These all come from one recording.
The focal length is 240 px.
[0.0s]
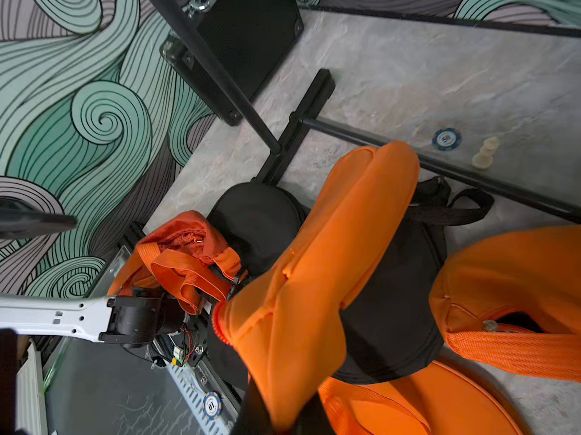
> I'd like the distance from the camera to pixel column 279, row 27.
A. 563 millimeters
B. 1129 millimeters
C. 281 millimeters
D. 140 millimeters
A
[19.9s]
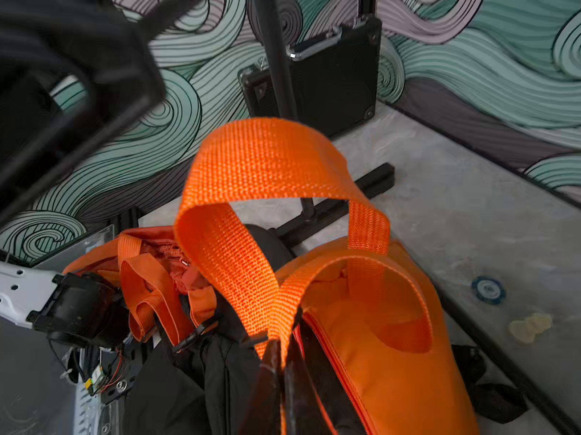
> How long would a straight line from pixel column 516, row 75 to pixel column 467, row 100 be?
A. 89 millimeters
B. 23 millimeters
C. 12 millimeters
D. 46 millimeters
A
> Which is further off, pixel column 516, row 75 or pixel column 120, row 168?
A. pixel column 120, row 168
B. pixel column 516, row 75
A
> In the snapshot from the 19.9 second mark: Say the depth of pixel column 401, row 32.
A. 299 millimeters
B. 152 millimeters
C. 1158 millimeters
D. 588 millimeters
D
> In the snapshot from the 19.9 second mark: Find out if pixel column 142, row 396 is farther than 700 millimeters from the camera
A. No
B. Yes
A
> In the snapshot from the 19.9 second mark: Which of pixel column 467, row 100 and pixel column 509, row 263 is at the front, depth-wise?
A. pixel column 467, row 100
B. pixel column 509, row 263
B
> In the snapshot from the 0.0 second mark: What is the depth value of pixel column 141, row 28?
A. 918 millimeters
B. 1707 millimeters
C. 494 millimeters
C
